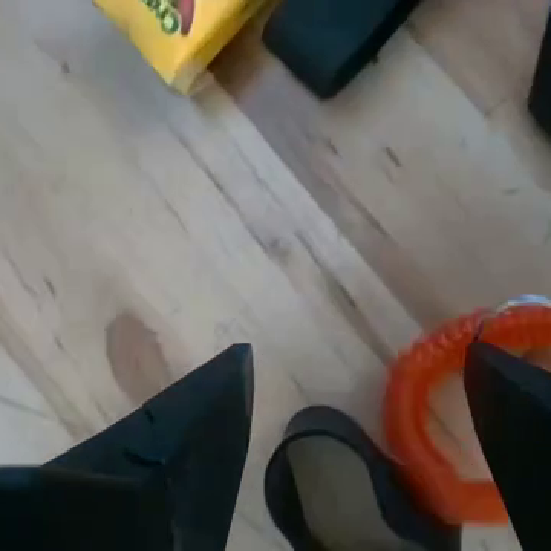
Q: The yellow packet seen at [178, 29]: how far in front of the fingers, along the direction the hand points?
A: 3.1 centimetres.
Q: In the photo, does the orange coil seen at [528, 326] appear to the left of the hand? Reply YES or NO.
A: NO.
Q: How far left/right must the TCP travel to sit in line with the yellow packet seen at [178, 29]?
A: 4.4 centimetres to the left.
